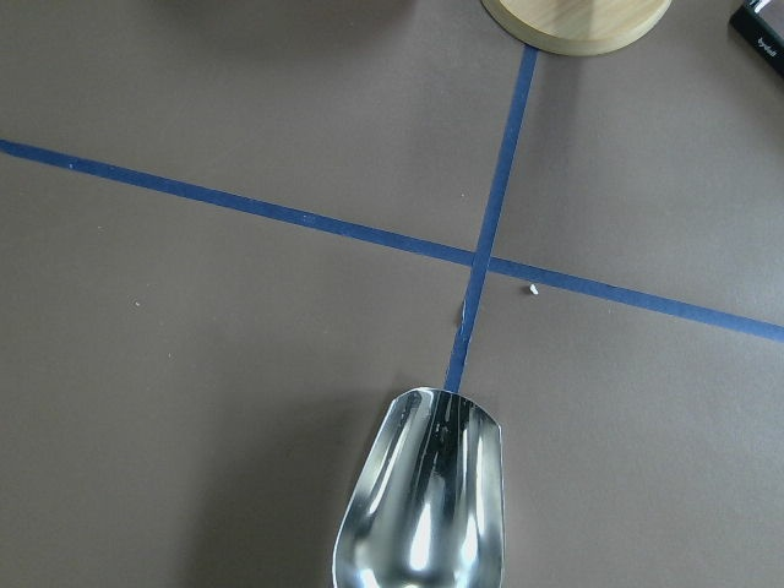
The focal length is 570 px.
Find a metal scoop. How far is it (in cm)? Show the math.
Pixel: (423, 502)
Edge pixels: (354, 487), (502, 487)
Apparent size = 502 - 354 = 148 px
True size ≈ 9.2 cm
Distance = focal length * true size / apparent size = 570 * 9.2 / 148 = 35.4 cm
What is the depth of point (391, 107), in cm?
39.3
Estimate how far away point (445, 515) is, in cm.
33.5
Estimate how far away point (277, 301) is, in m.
0.376
